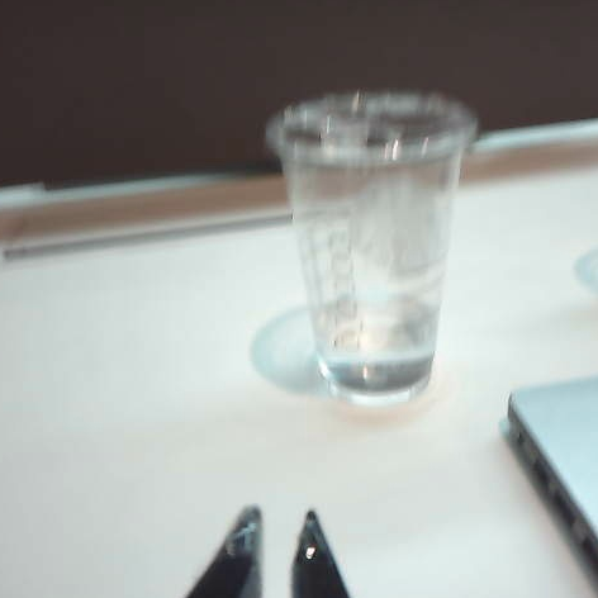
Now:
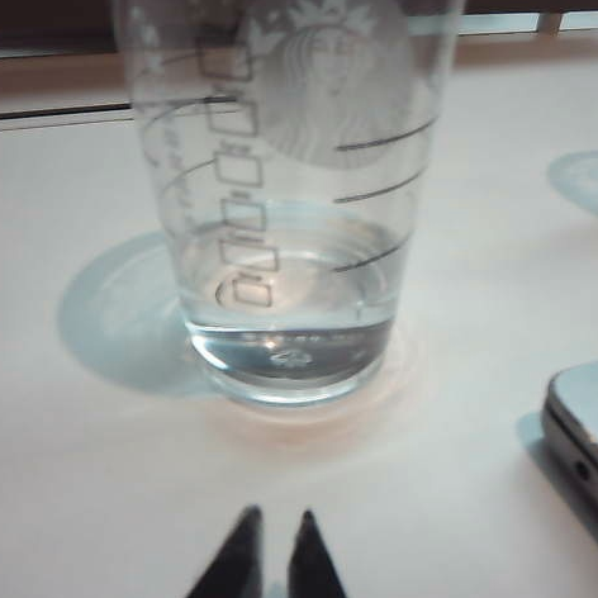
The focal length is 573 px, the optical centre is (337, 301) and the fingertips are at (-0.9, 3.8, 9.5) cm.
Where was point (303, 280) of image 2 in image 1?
[377, 334]
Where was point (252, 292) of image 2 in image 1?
[350, 340]
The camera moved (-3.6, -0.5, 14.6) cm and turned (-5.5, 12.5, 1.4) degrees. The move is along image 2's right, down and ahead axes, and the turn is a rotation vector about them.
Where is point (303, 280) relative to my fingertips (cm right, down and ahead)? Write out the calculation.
In image 1: (377, 334)
Lens distortion: small
Without the rotation = (377, 334) rotated by (5.5, -12.5, -1.4) degrees = (251, 279)
Disparity in x = 251 - 303 = -52 px
Pixels from centre = 251 - 337 = -86 px
Depth = (focal length * move right - pixels from centre * move ahead) / disparity = (573 * (-3.6) - (-86) * 14.6) / (-52) = (-2062.8 - (-1255.6)) / (-52) = -807.2 / (-52) = 15.5 cm
Right of the camera = (x - centre x) * depth / focal length = (303 - 337) * 15.5 / 573 = -0.9 cm
Down from the camera = (y - centre y) * depth / focal length = (280 - 301) * 15.5 / 573 = -0.6 cm
From the fingertips = (right, down, depth) - fingertips = (-0.9, -0.6, 15.5) - (-0.9, 3.8, 9.5) = (0.0, -4.4, 6.0) cm
Between the fingers? no
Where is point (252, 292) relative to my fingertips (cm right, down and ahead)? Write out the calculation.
In image 1: (350, 340)
Lens distortion: small
Without the rotation = (350, 340) rotated by (5.5, -12.5, -1.4) degrees = (224, 286)
Disparity in x = 224 - 252 = -28 px
Pixels from centre = 224 - 337 = -113 px
Depth = (focal length * move right - pixels from centre * move ahead) / disparity = (573 * (-3.6) - (-113) * 14.6) / (-28) = (-2062.8 - (-1649.8)) / (-28) = -413 / (-28) = 14.8 cm
Right of the camera = (x - centre x) * depth / focal length = (252 - 337) * 14.8 / 573 = -2.2 cm
Down from the camera = (y - centre y) * depth / focal length = (292 - 301) * 14.8 / 573 = -0.2 cm
From the fingertips = (right, down, depth) - fingertips = (-2.2, -0.2, 14.8) - (-0.9, 3.8, 9.5) = (-1.3, -4.0, 5.3) cm
Between the fingers? no
